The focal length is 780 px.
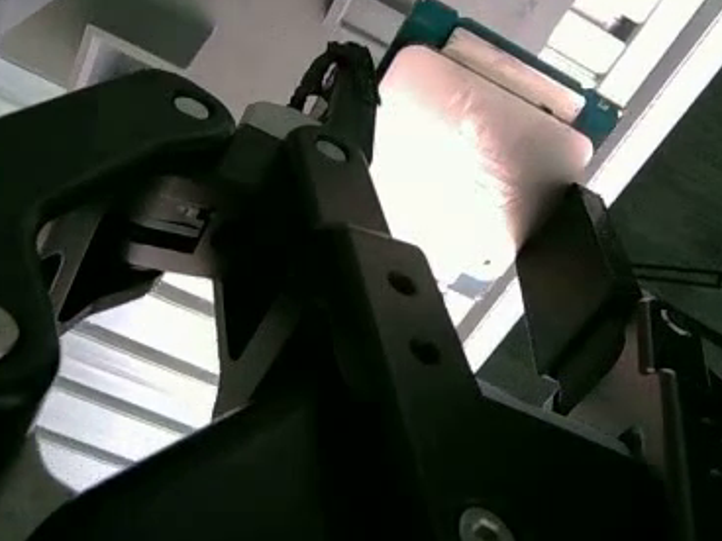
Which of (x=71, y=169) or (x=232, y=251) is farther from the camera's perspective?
(x=232, y=251)

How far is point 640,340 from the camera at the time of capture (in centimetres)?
11.6

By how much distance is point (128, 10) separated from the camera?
10.96 inches

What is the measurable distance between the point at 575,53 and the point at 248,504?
253 millimetres

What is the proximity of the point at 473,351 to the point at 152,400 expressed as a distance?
6.46 inches

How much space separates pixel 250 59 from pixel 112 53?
48mm

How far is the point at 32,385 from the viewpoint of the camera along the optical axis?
0.223 ft

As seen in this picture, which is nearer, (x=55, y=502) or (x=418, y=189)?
(x=55, y=502)

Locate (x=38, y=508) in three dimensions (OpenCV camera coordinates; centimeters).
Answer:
(-2.7, 2.0, 7.0)

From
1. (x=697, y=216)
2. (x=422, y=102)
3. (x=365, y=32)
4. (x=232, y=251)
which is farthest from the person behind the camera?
(x=697, y=216)

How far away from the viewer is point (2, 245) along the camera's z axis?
0.08 metres

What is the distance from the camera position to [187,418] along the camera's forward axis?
41.0 centimetres

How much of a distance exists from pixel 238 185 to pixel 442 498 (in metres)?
0.06

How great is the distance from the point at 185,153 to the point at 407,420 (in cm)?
5.1

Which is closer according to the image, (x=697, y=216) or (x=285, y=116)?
(x=285, y=116)

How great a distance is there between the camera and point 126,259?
4.21 inches

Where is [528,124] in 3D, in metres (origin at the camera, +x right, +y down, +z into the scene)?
(0.031, -0.027, 0.142)

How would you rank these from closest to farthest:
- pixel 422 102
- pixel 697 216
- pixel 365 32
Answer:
pixel 422 102, pixel 365 32, pixel 697 216

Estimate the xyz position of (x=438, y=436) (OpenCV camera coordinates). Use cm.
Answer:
(0.7, 1.5, 7.3)

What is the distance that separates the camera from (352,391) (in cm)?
8.0

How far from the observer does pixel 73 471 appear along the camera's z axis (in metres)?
0.43

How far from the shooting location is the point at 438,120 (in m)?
0.14

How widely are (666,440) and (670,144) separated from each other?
121.5cm
